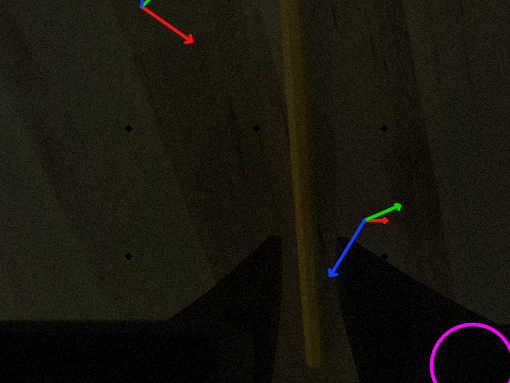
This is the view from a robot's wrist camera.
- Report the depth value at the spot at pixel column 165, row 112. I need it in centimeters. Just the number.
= 11.9
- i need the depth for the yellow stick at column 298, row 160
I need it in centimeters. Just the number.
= 11.3
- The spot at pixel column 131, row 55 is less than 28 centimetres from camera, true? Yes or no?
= Yes
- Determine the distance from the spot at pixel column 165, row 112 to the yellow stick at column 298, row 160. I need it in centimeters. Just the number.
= 4.8
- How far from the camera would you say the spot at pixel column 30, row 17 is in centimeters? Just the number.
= 11.4
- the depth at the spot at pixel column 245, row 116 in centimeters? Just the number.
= 11.7
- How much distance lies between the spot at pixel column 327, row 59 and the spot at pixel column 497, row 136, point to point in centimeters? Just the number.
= 6.5
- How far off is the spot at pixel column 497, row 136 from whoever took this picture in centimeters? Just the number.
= 11.2
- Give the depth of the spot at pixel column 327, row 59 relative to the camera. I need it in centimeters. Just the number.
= 11.1
